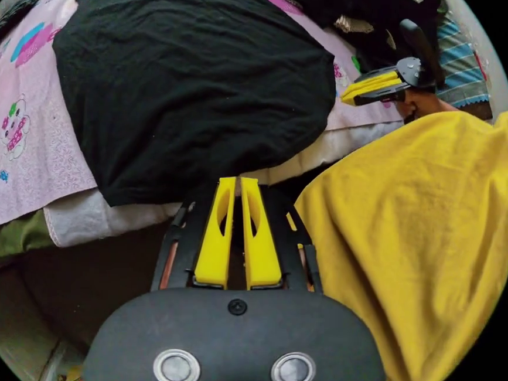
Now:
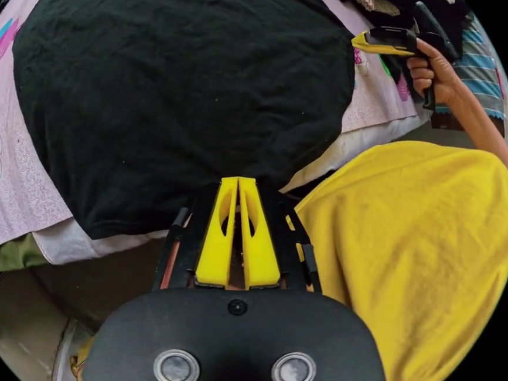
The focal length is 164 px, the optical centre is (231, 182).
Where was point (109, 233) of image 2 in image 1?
[130, 201]
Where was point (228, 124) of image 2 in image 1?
[237, 115]
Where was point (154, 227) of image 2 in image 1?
[173, 197]
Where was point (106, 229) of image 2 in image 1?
[127, 196]
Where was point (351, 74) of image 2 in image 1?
[332, 85]
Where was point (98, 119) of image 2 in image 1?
[135, 105]
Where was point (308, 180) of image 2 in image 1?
[305, 170]
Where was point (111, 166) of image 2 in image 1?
[142, 140]
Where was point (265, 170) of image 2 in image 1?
[268, 145]
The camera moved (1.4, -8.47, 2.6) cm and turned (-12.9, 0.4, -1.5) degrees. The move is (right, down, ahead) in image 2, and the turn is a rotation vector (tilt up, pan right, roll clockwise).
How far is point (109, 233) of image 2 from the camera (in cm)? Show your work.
Same point in image 1: (130, 201)
Lens distortion: too large to triangulate
Depth ~ 16.0 cm
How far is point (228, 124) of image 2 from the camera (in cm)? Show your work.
Same point in image 1: (237, 115)
Lens distortion: small
Corrected for the turn = (237, 115) rotated by (12.9, -0.4, 1.5) degrees = (239, 67)
Shift in y = 67 - 124 = -57 px
Pixels from centre = 67 - 182 = -115 px
Depth = (focal length * move down - pixels from centre * move ahead) / shift = (164 * (-8.47) - (-115) * 2.6) / (-57) = (-1389.08 - (-299)) / (-57) = -1090.08 / (-57) = 19.1 cm
